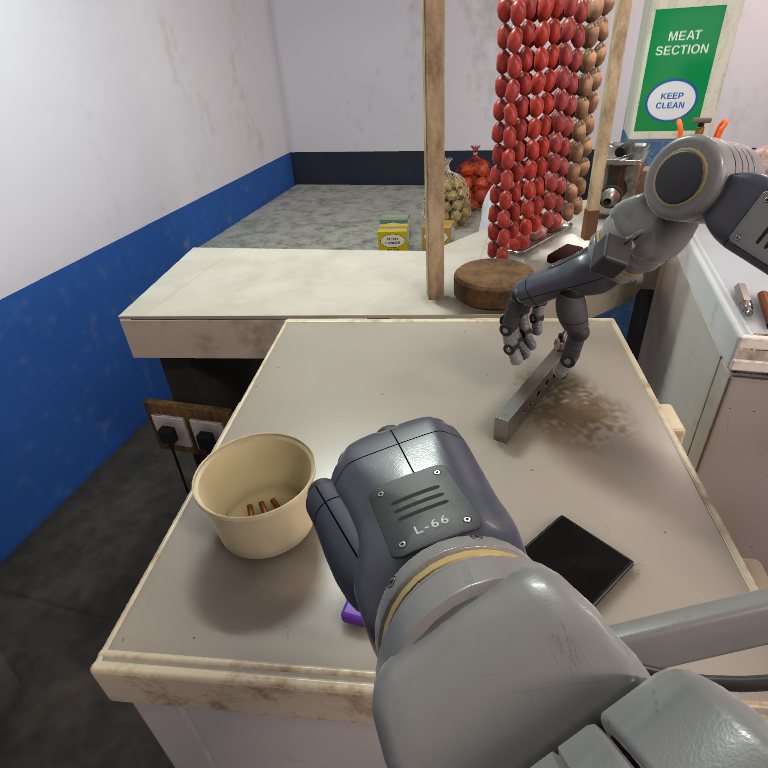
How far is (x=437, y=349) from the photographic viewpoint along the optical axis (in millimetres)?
775

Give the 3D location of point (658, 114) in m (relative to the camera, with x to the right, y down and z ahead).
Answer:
(0.803, -0.788, 1.558)

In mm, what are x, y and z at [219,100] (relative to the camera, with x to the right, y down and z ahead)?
(-723, -1245, 2340)

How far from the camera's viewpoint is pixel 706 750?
7.4cm

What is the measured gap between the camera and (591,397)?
65.7 centimetres

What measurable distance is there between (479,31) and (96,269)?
1.996 metres

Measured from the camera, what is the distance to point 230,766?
50.3 cm

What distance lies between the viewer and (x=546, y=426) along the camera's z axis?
616mm

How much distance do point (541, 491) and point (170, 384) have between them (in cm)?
90.8

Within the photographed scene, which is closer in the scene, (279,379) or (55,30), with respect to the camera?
(279,379)

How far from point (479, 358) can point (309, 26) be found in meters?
2.618

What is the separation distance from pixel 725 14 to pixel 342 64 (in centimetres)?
182.3

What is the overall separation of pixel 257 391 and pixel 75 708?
40.18 inches

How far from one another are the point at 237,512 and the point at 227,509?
0.011m

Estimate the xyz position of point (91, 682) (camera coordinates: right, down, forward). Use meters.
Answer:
(-0.686, 0.701, 1.250)

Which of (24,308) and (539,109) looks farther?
(24,308)

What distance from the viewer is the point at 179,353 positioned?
106.5 centimetres

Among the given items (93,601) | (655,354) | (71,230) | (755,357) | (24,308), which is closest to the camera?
(755,357)

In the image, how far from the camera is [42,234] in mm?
1579

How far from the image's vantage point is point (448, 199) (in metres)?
2.177

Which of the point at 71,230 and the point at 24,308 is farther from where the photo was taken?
the point at 71,230

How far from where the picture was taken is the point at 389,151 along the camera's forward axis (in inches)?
112.93

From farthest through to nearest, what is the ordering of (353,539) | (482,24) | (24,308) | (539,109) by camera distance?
(482,24), (24,308), (539,109), (353,539)
